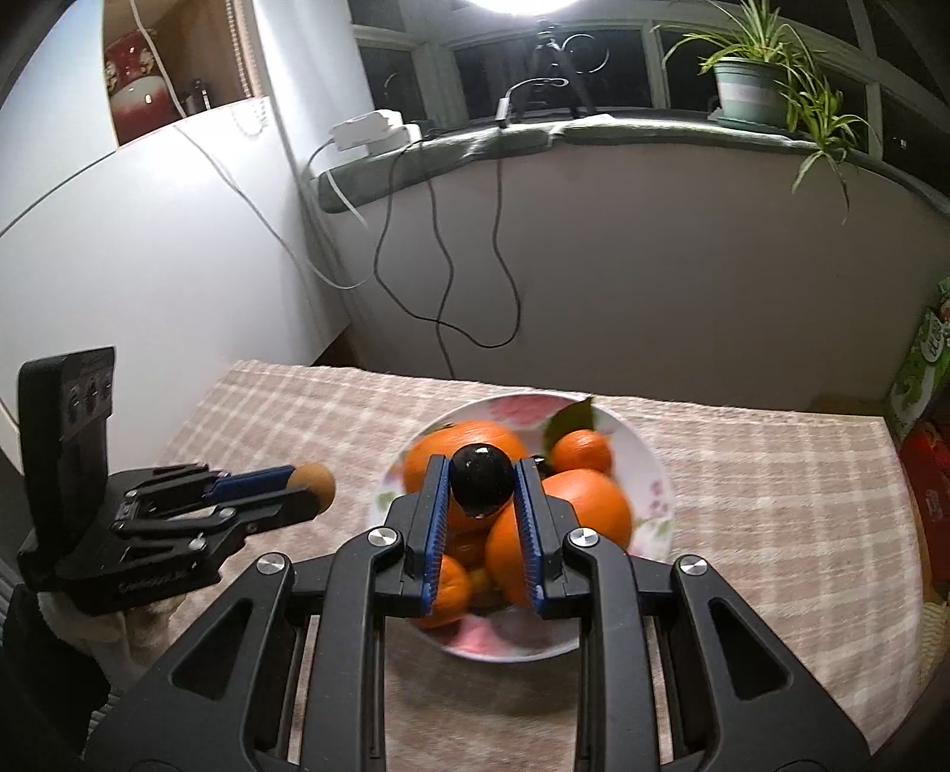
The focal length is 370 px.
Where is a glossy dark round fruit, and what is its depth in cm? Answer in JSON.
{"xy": [483, 484], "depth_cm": 11.1}
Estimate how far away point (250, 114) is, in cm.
41.6
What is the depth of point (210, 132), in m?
0.36
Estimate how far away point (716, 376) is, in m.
0.53
